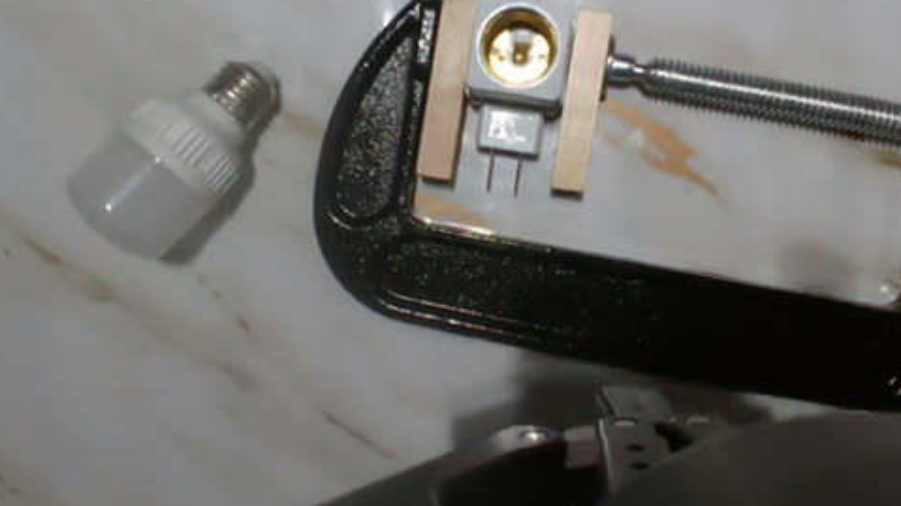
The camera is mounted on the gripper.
- How wide is the bulb where the fingers would close on it? Measure in cm.
- About 4.6 cm across.
- What's the end-to-end length of the bulb? Measure in cm.
- 9.6 cm, roughly.
- What distance separates the bulb from the camera? Measure in cm.
- Estimated at 33.3 cm.
